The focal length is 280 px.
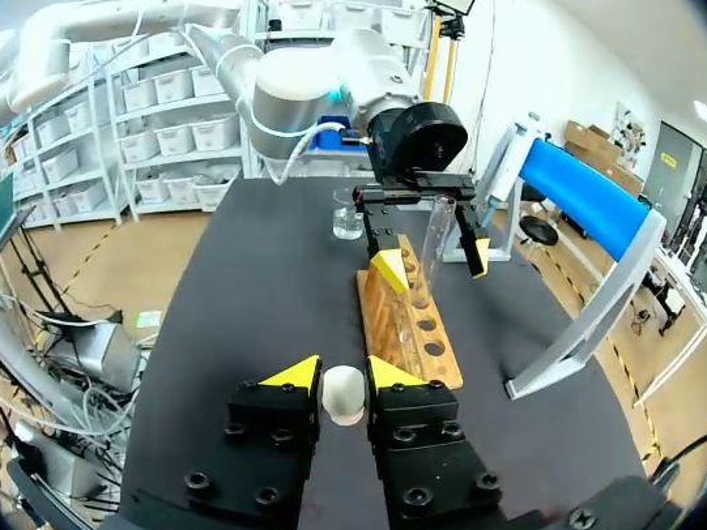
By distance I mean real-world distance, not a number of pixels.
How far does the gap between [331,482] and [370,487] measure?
0.04 metres

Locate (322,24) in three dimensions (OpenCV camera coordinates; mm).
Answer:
(-191, -1571, 1278)

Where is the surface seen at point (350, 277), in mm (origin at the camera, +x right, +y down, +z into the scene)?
(-4, 20, 452)

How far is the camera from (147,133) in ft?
4.79

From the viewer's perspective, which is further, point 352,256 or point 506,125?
point 506,125

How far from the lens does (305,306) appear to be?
396 mm

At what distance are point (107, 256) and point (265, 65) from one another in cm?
218.9

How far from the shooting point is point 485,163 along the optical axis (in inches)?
99.04

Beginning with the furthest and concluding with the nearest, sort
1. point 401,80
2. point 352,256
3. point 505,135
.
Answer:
point 352,256 → point 505,135 → point 401,80

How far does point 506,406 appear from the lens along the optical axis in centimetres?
27.8

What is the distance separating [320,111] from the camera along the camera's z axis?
333mm

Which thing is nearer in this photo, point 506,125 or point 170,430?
point 170,430

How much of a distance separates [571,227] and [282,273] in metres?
3.43

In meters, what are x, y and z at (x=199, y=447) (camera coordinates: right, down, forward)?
(-0.165, 0.199, 0.215)

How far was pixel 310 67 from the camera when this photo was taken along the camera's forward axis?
26.8 cm

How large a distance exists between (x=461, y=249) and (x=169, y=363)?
536 millimetres

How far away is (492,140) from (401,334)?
282.2 centimetres

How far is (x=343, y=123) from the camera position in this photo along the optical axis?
1.98 m

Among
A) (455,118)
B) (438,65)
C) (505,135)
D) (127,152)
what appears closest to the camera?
(455,118)

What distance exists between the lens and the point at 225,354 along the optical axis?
1.034ft

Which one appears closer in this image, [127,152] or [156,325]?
[156,325]

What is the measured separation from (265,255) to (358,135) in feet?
0.95

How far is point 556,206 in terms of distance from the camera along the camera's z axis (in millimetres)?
2310
